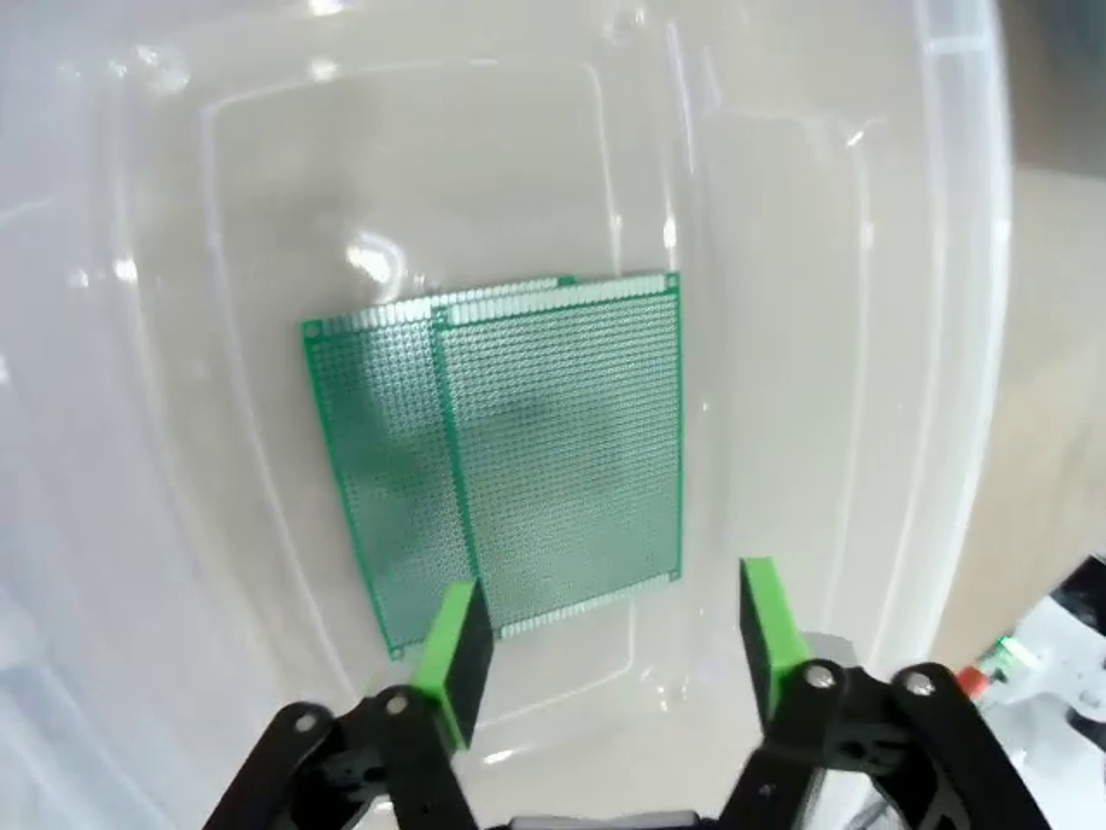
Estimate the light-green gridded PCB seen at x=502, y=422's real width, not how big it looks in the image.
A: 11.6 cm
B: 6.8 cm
A
